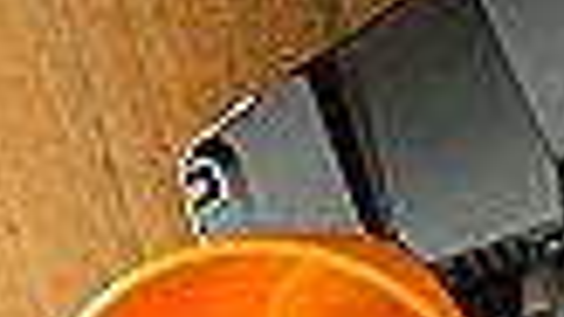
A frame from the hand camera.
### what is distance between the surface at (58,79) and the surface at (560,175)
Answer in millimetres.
1122 millimetres

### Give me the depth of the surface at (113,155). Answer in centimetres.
126.1 centimetres

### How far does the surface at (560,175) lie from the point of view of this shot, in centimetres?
42.8 centimetres

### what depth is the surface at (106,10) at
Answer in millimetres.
1199 millimetres

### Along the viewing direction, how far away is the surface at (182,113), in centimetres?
112.0 centimetres

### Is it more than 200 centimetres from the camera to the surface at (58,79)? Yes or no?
No

